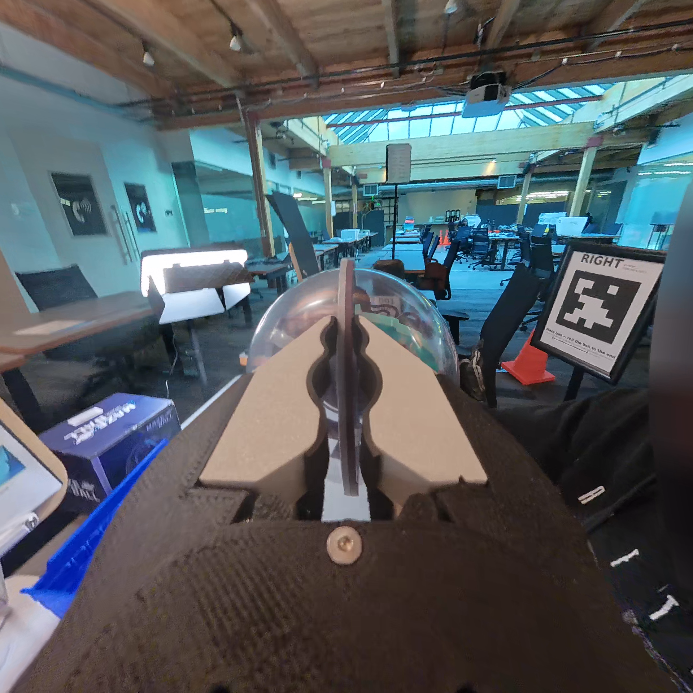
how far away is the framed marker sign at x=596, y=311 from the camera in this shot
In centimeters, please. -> 73.2 centimeters
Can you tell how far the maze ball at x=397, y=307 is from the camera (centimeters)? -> 16.7 centimeters
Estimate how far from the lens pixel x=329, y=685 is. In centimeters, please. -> 3.7 centimeters
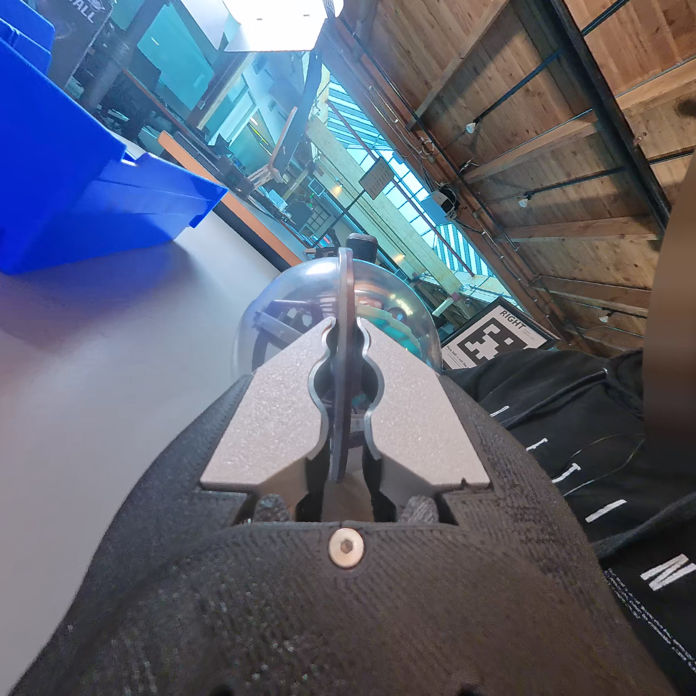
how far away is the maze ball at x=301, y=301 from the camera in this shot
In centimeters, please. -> 15.9 centimeters
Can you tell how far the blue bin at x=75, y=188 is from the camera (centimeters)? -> 15.1 centimeters
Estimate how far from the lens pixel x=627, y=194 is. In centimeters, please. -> 304.1 centimeters
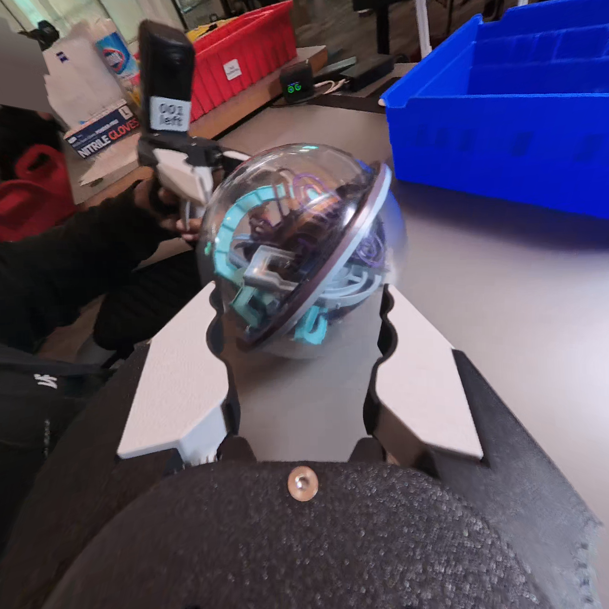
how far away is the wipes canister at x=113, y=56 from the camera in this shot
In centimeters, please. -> 78.4 centimeters
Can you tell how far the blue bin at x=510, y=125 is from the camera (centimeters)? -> 22.3 centimeters
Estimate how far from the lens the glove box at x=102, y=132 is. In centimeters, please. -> 77.2 centimeters
